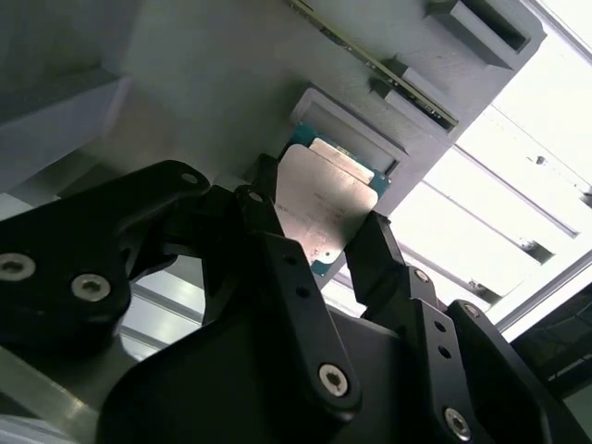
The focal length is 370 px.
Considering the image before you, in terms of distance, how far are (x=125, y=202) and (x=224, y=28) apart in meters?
0.102

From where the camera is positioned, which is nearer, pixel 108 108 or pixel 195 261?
pixel 108 108

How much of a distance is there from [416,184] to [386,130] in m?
0.034

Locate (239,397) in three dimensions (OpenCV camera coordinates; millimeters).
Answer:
(-9, 30, 61)

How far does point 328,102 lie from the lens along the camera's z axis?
156 millimetres

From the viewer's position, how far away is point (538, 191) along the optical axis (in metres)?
0.197

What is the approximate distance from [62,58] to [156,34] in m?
0.044

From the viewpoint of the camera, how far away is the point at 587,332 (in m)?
1.329

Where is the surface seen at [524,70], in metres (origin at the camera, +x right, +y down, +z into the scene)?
(0.105, -0.068, 0.166)

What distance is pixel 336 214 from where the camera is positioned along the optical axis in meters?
0.148

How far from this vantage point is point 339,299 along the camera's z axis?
23.4 centimetres

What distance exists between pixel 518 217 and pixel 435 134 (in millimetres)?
93

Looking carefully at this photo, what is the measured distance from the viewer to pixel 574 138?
0.596 ft

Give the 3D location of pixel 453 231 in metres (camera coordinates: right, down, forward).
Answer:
(0.091, 0.007, 0.208)

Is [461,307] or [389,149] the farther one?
[389,149]

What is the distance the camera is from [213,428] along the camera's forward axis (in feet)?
0.179

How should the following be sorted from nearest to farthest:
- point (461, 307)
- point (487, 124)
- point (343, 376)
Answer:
point (343, 376)
point (461, 307)
point (487, 124)

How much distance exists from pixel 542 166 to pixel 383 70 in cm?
11.0

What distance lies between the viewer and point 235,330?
7.3 cm

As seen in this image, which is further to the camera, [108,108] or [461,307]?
[108,108]

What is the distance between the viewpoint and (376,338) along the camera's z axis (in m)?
0.087

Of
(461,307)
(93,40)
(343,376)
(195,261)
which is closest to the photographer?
(343,376)

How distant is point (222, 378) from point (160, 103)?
14.1 centimetres
